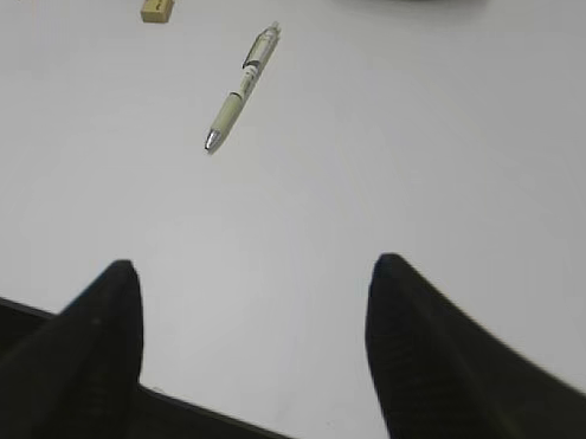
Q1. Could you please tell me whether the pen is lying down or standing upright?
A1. Lying down

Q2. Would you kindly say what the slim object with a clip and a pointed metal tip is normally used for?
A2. Writing

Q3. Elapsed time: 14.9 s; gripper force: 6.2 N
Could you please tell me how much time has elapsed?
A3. The elapsed time is 14.9 s.

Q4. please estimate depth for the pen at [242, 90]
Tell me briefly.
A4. Maybe 44.2cm.

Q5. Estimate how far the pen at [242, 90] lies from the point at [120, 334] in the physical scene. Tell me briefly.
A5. Straight line: 35.9cm.

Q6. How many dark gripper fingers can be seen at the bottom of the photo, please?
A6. Two

